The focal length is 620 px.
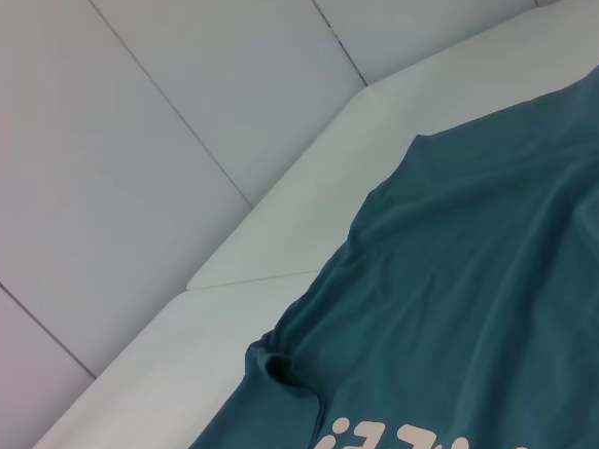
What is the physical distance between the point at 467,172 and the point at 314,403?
30.8 centimetres

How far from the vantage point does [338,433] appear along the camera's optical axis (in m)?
0.453

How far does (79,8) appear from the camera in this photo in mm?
941

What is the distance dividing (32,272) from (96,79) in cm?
30.2

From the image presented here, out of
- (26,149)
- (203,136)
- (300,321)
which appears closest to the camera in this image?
(300,321)

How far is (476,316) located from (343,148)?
611 mm

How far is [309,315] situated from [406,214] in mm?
153

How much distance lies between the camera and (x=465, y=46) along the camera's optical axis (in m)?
1.061

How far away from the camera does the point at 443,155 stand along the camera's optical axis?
28.96 inches

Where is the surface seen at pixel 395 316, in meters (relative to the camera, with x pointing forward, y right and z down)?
(0.526, 0.081, 0.078)

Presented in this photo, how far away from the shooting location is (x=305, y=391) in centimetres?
50.7

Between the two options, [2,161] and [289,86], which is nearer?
[2,161]

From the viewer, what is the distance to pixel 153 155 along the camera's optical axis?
3.303ft

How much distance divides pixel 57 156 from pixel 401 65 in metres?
0.652

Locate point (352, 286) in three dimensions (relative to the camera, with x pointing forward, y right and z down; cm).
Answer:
(61.5, 5.2, 6.1)

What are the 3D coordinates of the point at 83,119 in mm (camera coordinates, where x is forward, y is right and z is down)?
(941, -321, -156)

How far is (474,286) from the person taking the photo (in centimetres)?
49.1

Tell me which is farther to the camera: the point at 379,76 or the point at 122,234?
the point at 379,76

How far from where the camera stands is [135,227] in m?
0.982

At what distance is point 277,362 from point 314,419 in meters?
0.067

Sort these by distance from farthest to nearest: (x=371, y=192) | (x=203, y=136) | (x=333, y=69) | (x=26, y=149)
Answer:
(x=333, y=69) > (x=203, y=136) > (x=26, y=149) > (x=371, y=192)

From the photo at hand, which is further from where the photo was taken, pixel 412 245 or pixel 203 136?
pixel 203 136

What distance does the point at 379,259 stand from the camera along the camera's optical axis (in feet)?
2.048
